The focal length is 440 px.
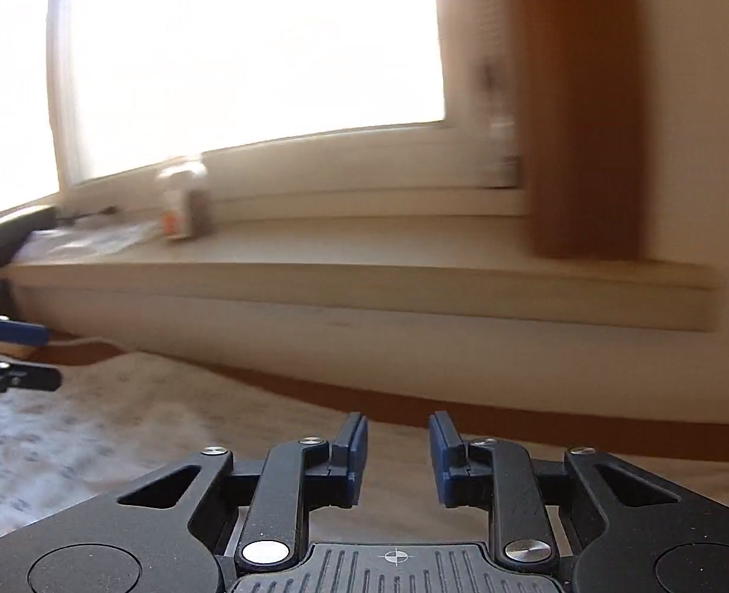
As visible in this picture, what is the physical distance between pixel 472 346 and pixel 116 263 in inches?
11.72

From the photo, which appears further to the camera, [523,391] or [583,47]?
[523,391]

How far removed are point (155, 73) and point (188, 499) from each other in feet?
1.905

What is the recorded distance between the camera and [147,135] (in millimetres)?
512

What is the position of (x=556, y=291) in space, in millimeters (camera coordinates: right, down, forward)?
(99, -3, 214)

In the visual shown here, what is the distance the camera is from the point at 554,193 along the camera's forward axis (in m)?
0.228

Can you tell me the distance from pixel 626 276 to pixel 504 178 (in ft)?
0.403

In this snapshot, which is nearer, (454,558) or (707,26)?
(454,558)

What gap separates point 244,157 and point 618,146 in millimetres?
306

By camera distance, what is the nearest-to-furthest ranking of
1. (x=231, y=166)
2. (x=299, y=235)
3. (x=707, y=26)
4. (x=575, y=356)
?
(x=707, y=26) → (x=575, y=356) → (x=299, y=235) → (x=231, y=166)

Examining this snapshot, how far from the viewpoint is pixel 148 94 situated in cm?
49.1

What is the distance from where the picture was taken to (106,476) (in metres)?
0.244

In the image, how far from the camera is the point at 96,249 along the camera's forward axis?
1.330 ft

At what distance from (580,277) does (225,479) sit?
199mm

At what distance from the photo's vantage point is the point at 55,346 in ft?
1.486

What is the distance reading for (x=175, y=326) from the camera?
1.268 feet

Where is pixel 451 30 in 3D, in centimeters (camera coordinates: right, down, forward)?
(5.9, -19.3, 27.5)

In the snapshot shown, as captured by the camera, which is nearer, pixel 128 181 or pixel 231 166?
pixel 231 166

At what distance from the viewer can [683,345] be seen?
238 millimetres

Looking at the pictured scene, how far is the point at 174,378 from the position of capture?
0.351 meters

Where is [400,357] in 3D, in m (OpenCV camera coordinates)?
(0.025, 0.042, 0.305)

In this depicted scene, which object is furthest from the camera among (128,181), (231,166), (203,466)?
(128,181)

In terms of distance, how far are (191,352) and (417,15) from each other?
0.373m
